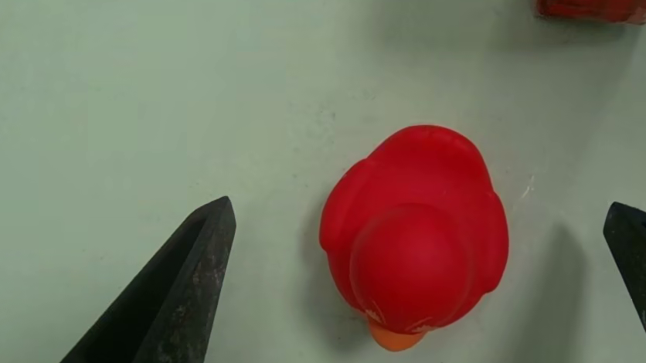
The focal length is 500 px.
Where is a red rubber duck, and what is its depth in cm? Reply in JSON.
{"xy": [413, 225], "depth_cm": 9.9}
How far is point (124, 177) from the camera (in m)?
0.139
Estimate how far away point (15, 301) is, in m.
0.135
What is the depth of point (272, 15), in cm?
14.4
